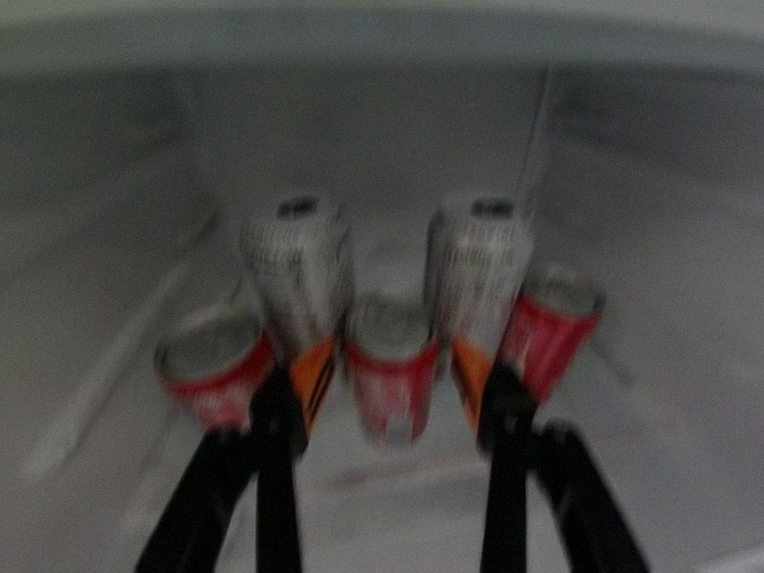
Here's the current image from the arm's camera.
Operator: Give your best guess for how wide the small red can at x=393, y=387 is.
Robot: About 5.0 cm.
